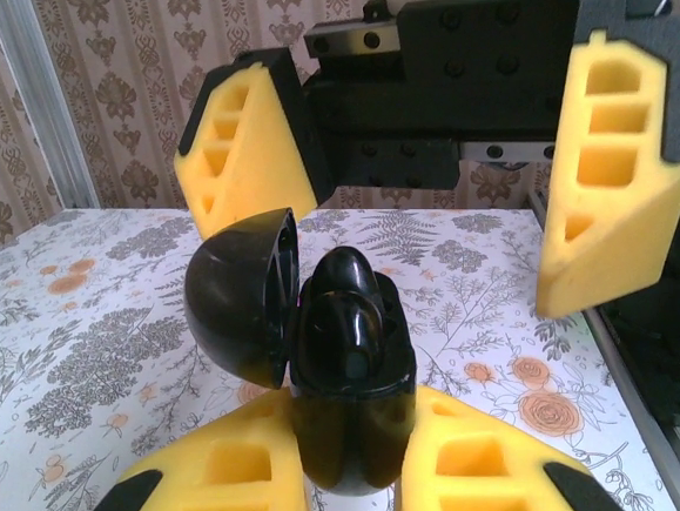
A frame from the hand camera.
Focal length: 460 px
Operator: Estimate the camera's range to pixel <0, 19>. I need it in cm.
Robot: 63.6 centimeters
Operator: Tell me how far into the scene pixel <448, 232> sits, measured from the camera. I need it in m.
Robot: 0.557 meters
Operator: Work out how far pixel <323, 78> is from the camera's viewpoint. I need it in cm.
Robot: 17.5 centimeters
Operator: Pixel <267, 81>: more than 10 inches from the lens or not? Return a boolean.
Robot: false
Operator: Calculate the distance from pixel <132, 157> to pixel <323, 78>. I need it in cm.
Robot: 66.3 centimeters
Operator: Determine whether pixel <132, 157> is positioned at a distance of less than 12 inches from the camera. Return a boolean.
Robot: false
